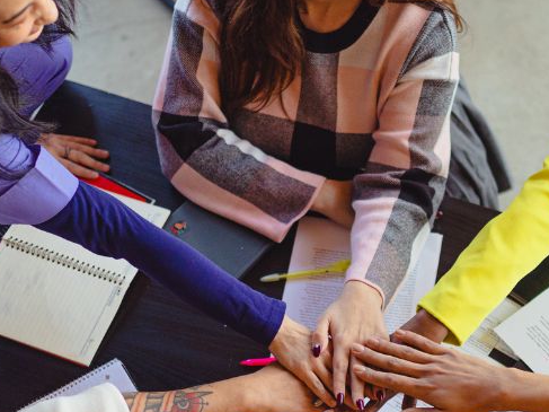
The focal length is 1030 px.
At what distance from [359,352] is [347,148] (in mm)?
428

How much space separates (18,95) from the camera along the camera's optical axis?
161 cm

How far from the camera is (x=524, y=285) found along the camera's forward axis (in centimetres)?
164

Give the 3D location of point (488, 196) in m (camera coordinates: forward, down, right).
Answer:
(2.10, -0.02, 0.44)

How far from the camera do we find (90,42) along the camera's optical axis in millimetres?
3308

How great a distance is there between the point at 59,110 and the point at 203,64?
30cm

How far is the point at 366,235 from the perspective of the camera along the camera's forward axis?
1666 mm

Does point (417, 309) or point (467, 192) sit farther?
point (467, 192)

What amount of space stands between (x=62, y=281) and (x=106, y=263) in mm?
75

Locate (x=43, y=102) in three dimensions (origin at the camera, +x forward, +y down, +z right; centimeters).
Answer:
(196, -19, -42)

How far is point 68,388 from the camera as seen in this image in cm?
157

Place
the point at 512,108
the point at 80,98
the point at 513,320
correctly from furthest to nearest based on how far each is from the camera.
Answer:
the point at 512,108, the point at 80,98, the point at 513,320

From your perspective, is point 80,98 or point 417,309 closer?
point 417,309

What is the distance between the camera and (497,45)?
318 centimetres

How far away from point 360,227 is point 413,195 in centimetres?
11

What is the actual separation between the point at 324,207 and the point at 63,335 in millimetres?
476

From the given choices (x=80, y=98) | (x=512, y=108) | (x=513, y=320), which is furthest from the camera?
(x=512, y=108)

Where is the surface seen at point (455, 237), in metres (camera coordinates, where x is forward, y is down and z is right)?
(1.72, 0.05, 0.31)

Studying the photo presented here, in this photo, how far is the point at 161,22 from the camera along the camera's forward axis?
3337 millimetres

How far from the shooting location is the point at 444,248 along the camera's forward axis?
5.61 feet

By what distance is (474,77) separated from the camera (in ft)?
10.2

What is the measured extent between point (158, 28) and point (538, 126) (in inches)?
48.4
